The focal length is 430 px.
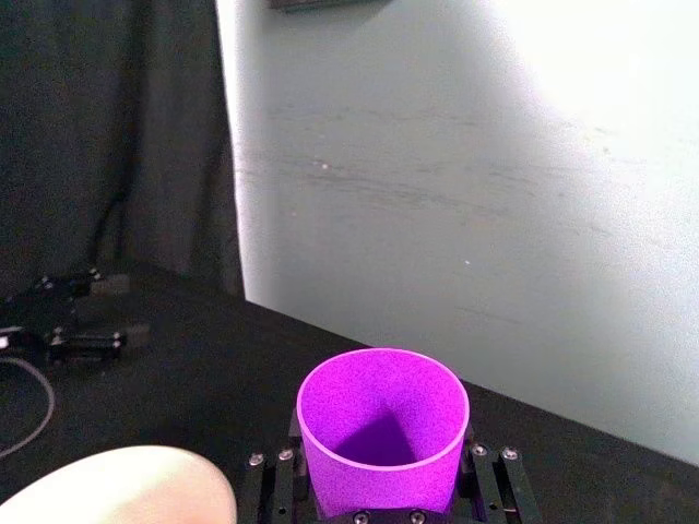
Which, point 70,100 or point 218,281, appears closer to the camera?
point 70,100

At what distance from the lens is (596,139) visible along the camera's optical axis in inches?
23.84

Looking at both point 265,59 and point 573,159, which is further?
point 265,59

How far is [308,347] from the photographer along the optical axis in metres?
0.55

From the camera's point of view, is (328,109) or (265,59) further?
(265,59)

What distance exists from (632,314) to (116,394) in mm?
699

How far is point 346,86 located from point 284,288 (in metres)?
0.48

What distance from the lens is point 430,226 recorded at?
786 millimetres

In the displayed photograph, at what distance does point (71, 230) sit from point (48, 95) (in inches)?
9.38

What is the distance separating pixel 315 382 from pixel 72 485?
0.21 m

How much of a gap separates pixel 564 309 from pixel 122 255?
0.84m

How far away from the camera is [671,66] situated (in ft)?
1.77

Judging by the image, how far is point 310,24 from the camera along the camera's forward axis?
823 millimetres

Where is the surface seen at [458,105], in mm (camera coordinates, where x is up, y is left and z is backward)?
(259, -180, -704)

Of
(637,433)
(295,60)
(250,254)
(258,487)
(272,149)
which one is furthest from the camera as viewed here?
(250,254)

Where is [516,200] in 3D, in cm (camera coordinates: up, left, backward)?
(10.0, -26.9, -68.9)

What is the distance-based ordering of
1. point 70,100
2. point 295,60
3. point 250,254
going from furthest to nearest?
point 250,254 → point 295,60 → point 70,100

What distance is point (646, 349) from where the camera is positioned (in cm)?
64.1

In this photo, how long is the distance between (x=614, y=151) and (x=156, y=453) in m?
0.66

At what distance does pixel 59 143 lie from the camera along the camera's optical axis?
2.498 ft

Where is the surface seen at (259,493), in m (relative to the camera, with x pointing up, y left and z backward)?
(-0.067, 0.026, -0.124)

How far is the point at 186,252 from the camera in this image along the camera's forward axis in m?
0.96

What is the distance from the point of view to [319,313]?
1002 mm
